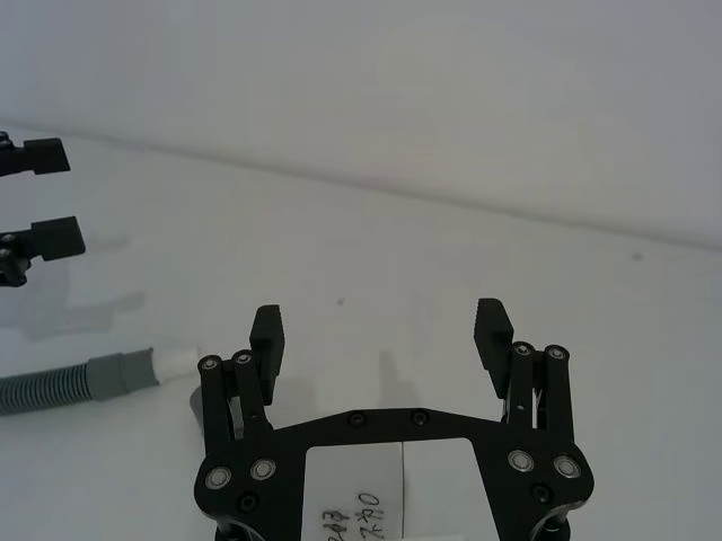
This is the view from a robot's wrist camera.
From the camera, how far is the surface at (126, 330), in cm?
Somewhere near 32.0 centimeters.
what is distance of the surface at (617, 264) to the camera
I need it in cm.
Roughly 40.4 centimeters from the viewpoint.
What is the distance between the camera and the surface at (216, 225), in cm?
The surface at (216, 225) sits about 41.3 centimeters away.
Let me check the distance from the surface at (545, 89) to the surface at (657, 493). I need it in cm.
roughly 31.0 centimeters
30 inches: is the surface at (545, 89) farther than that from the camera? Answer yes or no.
No.
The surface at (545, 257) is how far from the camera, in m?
0.405 meters or so.
